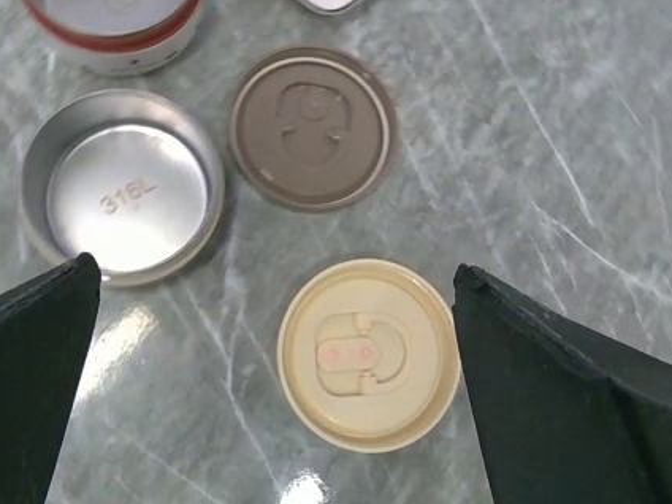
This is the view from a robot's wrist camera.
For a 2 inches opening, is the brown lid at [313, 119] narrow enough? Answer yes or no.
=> no
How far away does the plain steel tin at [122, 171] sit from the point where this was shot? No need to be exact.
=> 16 inches
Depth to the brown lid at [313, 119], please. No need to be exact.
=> 17 inches
